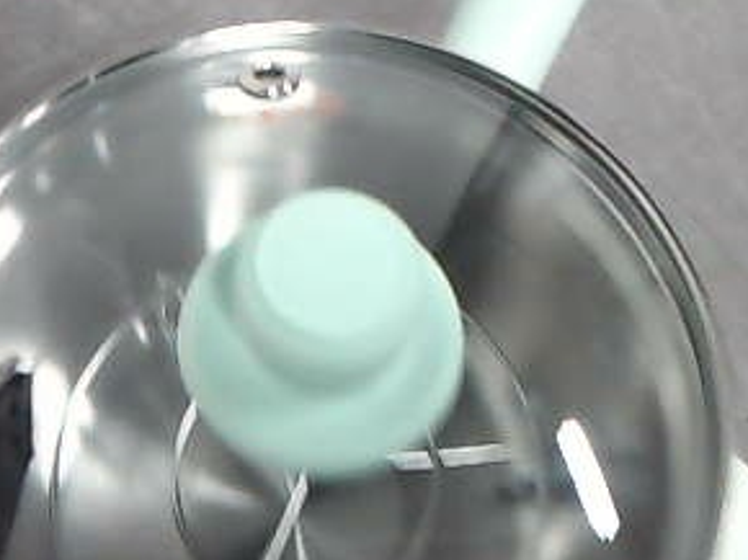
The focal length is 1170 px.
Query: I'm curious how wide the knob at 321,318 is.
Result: 0.047 metres
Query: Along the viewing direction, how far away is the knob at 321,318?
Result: 0.185 metres
